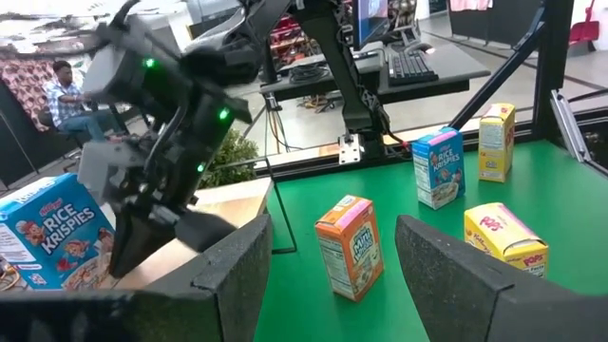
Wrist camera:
Q1. Measuring sideways from the blue box @ (438, 152), which edge of the frame, right or left, could a ruler reach only in the longest distance?
A1. left

Q2. Turning the picture 90 degrees anticlockwise into portrait, which half would hold the yellow cereal box @ (497, 123), the bottom or top?
A2. top

Q3. Is the horizontal gap from the blue box @ (438, 152) to the right edge bigger than half the image width?
A3. no

